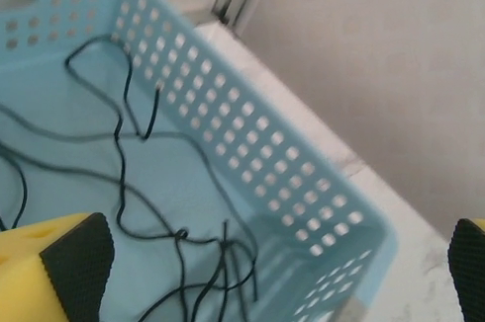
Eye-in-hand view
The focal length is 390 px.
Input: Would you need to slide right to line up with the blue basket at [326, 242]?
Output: yes
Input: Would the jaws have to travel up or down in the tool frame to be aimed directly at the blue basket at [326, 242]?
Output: down
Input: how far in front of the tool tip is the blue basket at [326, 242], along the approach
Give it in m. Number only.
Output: 0.128
